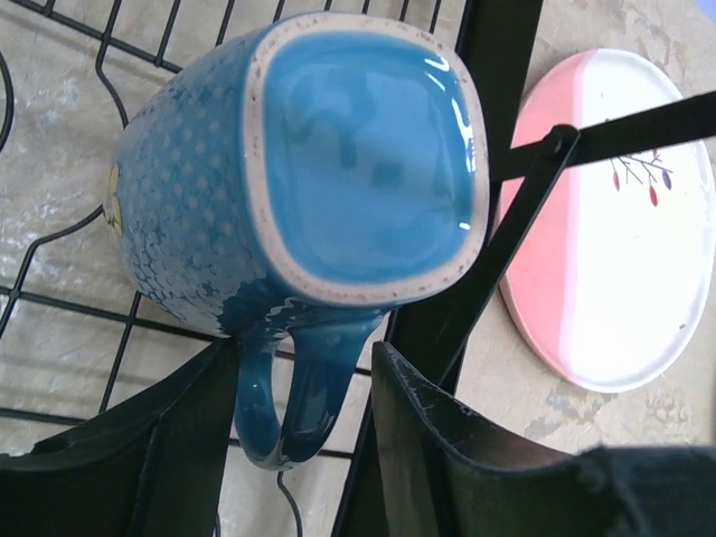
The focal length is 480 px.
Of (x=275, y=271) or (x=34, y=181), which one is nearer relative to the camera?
(x=275, y=271)

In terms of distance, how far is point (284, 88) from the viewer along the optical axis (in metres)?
0.081

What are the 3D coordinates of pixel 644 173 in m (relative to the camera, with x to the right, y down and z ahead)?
(0.189, -0.062, 0.329)

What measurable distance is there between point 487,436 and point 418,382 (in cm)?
3.0

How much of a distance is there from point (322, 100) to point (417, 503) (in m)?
0.069

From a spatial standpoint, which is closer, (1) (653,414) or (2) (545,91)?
(2) (545,91)

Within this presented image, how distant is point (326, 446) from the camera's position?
22.5cm

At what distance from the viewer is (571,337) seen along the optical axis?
29.5 centimetres

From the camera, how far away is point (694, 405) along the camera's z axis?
374 mm

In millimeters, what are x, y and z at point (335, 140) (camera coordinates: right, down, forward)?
(-4, -23, 85)

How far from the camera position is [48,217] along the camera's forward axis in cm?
16.9

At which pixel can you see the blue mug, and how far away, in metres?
[339,168], 0.086 metres

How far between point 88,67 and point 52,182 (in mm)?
46

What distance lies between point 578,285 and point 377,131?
0.250 meters

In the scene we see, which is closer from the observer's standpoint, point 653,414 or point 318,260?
point 318,260

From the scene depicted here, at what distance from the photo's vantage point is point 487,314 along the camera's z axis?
10.75 inches

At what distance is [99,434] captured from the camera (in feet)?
0.247

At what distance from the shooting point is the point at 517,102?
0.618 feet
